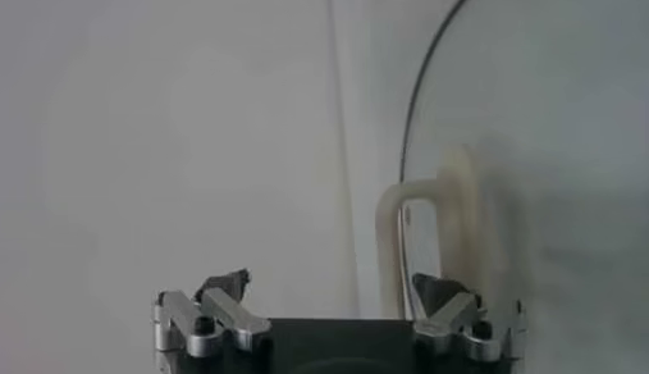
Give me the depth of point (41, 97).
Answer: 48.1cm
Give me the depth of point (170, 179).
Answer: 49.5cm
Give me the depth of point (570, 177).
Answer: 18.8cm
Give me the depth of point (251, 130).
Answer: 50.6cm
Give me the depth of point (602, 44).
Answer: 16.7cm
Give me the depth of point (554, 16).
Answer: 18.9cm
